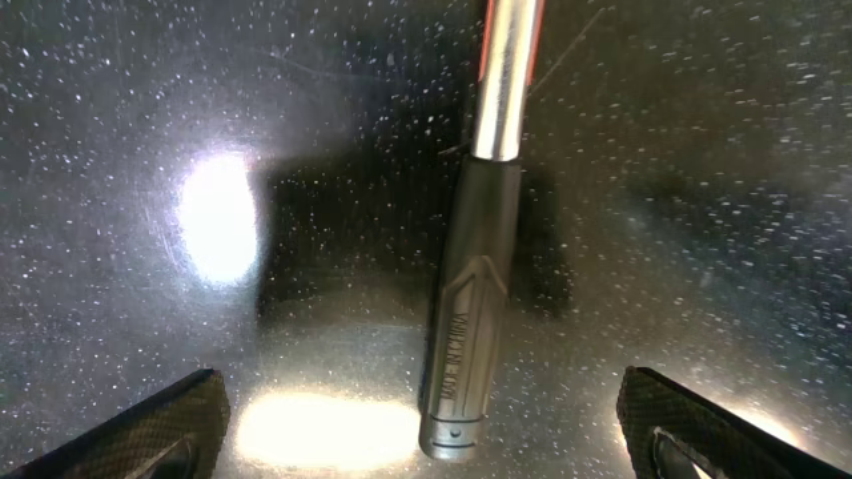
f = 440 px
Sideways and up-down adjustment to point the claw at the black grip @ [466, 334]? Measure in cm. right 0.9 cm, then up 0.9 cm
